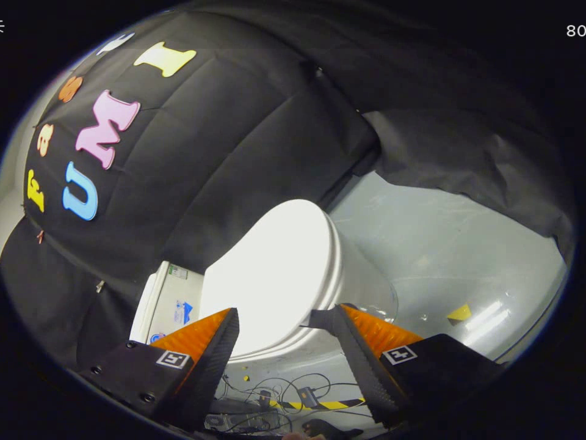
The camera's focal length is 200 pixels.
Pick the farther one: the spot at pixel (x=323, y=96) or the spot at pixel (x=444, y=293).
the spot at pixel (x=323, y=96)
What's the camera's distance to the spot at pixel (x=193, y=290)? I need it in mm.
about 541 mm
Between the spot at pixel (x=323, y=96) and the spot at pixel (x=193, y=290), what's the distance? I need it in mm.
about 1009 mm
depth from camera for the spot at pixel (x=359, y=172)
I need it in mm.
about 1065 mm
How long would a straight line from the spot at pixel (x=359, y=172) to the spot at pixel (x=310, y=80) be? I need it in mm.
about 650 mm
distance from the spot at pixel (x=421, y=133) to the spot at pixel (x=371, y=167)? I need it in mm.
about 495 mm
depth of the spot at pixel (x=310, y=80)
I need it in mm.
about 622 mm
